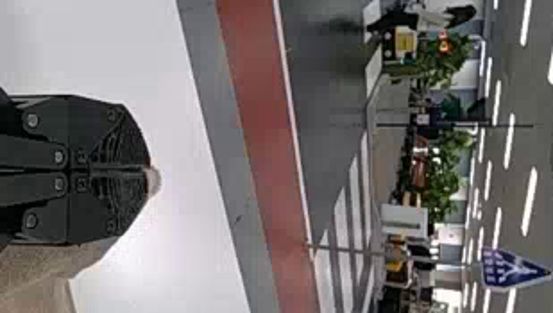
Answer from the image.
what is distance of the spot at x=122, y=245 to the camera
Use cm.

46.2 cm.

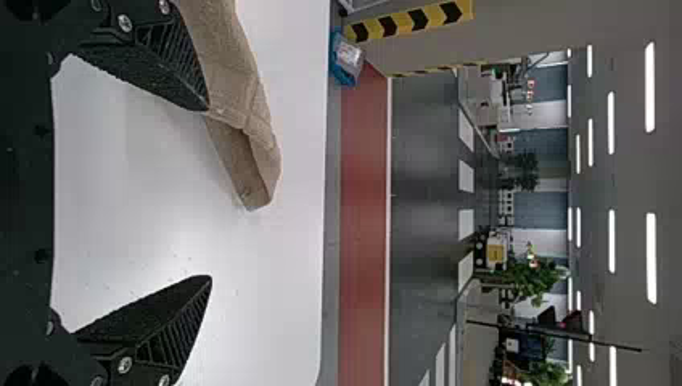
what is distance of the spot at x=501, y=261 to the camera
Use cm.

791.1 cm.

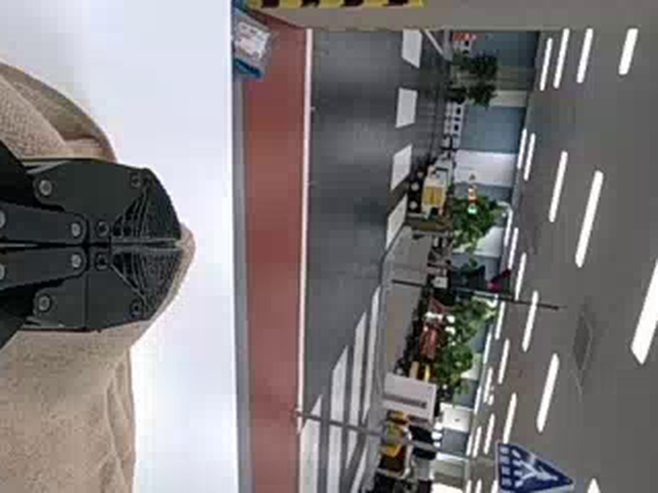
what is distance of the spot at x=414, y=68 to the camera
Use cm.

731.9 cm.

